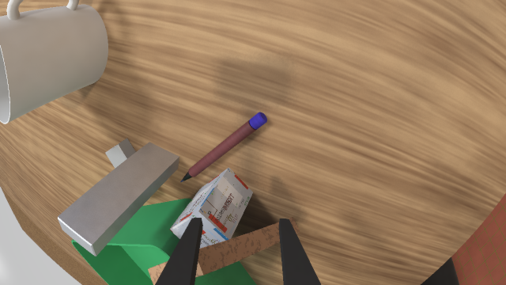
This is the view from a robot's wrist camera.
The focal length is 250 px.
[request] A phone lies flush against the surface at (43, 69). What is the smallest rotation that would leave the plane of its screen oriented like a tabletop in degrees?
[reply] 90
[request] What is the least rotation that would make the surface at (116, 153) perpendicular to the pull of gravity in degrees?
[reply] 1
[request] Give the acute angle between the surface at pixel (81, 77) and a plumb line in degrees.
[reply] 1
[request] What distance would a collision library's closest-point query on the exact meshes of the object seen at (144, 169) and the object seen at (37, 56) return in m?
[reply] 0.08
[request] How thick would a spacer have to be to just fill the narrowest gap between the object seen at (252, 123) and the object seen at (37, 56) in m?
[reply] 0.13
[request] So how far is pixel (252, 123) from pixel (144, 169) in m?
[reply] 0.10
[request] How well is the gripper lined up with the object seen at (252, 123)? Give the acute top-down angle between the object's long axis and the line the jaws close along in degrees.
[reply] 44
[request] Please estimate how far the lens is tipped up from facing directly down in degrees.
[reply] 31
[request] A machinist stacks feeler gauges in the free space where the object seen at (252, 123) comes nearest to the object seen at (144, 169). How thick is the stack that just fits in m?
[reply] 0.01
